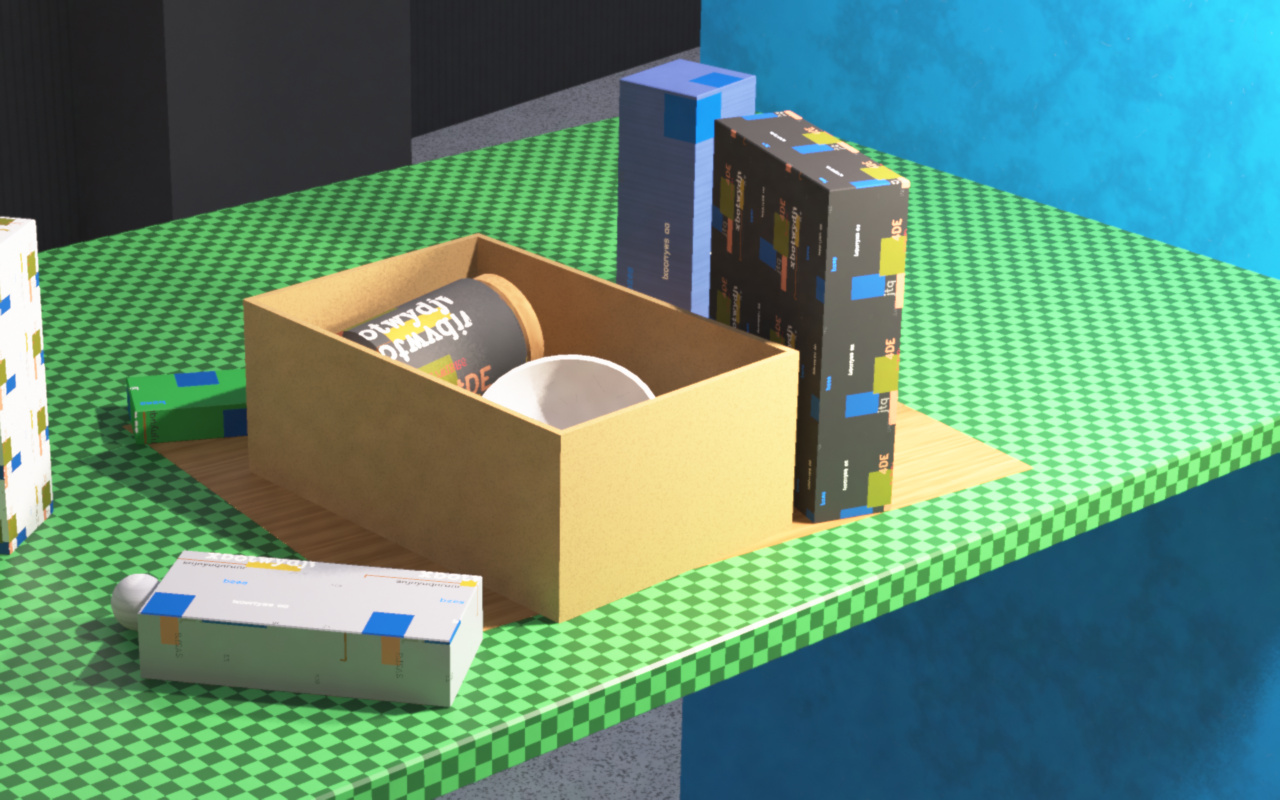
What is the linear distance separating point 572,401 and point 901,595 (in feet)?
0.79

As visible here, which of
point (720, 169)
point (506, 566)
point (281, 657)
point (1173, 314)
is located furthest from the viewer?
point (1173, 314)

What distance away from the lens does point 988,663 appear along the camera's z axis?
262.5cm

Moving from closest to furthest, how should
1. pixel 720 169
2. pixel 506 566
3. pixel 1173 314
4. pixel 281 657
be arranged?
pixel 281 657, pixel 506 566, pixel 720 169, pixel 1173 314

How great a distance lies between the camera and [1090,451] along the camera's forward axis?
194.3 cm

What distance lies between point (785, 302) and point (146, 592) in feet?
1.46

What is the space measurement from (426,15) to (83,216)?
0.90 metres

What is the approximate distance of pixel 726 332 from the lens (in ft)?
5.93

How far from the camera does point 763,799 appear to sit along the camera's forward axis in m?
2.92

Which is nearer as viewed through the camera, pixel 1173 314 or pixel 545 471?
pixel 545 471

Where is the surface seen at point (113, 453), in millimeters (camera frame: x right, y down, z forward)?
(-350, 36, 1908)

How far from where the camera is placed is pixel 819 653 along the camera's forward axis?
2800 mm

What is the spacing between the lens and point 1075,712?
2.56 m

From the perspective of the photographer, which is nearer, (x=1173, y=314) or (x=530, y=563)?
(x=530, y=563)

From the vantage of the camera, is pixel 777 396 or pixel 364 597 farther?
pixel 777 396

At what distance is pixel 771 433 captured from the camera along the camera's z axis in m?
1.78

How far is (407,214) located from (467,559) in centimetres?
69.9

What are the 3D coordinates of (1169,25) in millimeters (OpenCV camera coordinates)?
(423, -299, 2294)

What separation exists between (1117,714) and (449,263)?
871mm

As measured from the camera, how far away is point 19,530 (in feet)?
5.80

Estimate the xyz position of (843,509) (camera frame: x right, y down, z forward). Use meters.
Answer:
(0.130, 0.070, 1.828)

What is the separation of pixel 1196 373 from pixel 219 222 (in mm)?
806

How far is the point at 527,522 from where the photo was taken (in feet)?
5.53
